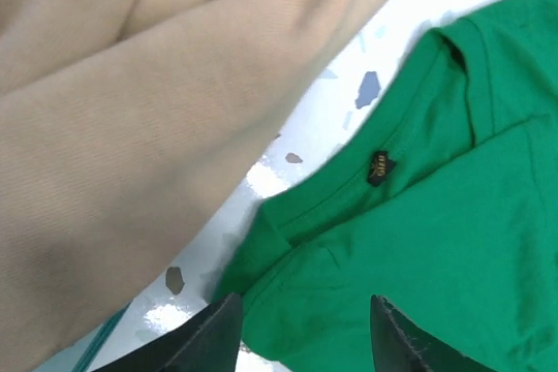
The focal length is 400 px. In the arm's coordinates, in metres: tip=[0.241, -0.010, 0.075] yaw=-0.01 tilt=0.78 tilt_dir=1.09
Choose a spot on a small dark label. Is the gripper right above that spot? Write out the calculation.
Small dark label: pixel (380, 164)
Spot straight below the gripper: (260, 267)
Offset right in the image ≈ 0.067 m
Offset up in the image ≈ 0.051 m
Image right, in the arm's axes = (cos(yaw), sin(yaw)) = (cos(-0.01), sin(-0.01)) = (1.000, -0.010)
Image up, in the arm's axes = (-sin(yaw), cos(yaw)) = (0.010, 1.000)
Move = offset right · image right + offset up · image up = 0.067 · (1.000, -0.010) + 0.051 · (0.010, 1.000) = (0.068, 0.050) m
Goal = tip + move = (0.241, -0.010) + (0.068, 0.050) = (0.309, 0.040) m
Distance to move = √(0.068² + 0.050²) = 0.084 m
Lined up (within 0.02 m)? 0.084 ≥ 0.02, so no
